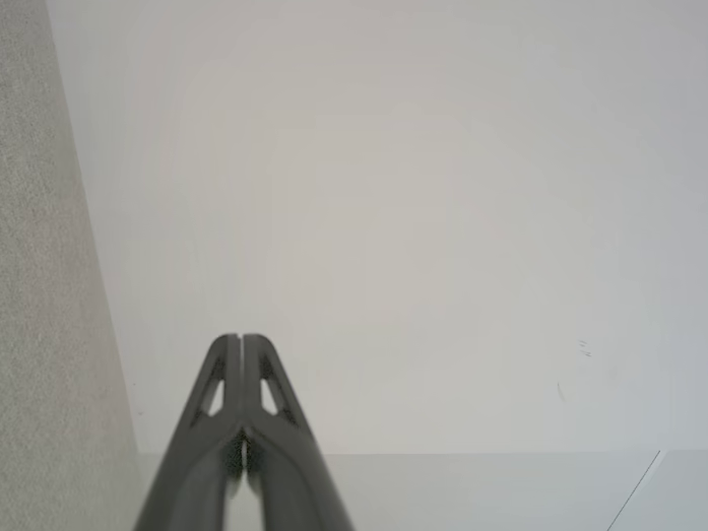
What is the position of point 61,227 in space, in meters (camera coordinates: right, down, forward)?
(-0.198, -0.026, 0.311)

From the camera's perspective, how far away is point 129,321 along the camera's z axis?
64.0 cm

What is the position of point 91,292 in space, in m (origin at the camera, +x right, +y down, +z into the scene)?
(-0.206, 0.022, 0.366)

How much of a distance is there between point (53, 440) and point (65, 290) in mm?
99

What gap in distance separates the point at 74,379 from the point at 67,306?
54mm

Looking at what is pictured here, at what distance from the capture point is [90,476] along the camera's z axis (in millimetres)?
353

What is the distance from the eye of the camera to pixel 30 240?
26.1 cm

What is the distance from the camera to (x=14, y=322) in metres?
0.241

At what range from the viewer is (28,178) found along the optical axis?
263mm

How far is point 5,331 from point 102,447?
0.197 m

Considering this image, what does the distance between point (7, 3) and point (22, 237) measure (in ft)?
0.433

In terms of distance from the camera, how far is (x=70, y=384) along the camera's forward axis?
0.316 metres

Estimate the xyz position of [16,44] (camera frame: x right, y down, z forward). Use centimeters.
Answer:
(-19.2, -12.9, 25.4)

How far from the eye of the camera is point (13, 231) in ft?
0.792

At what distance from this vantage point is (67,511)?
0.308 metres

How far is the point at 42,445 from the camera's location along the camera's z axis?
270 millimetres
